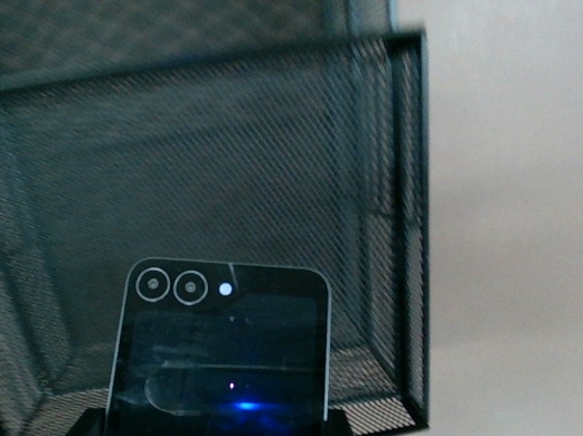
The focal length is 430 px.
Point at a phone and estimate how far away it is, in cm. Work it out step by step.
Position in the image: (215, 418)
Edge pixels: (111, 380), (327, 397)
Apparent size = √((327 - 111)² + (397 - 380)²) = 217 px
Actual size ≈ 7.3 cm
Depth = focal length · actual size / apparent size = 430 · 7.3 / 217 = 14.5 cm
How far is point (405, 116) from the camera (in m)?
0.205
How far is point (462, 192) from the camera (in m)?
0.357
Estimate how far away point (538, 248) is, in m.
0.378
